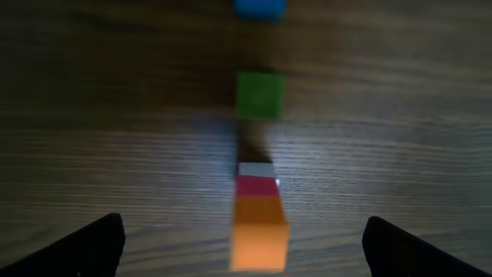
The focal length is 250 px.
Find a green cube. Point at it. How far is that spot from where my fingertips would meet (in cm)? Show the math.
Where the fingertips would meet: pixel (241, 231), depth ≈ 9.6 cm
Green cube: pixel (260, 94), depth ≈ 14.3 cm
Forward = object depth - fingertip depth = 14.3 - 9.6 = 4.7 cm
Right of the fingertips ≈ 1.1 cm
Down from the fingertips ≈ -6.1 cm
Total distance = √(forward² + right² + down²) = √(4.7² + 1.1² + (-6.1)²) = 7.8 cm
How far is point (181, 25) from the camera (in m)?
0.155
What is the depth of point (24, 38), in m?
0.156
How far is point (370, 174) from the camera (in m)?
0.189
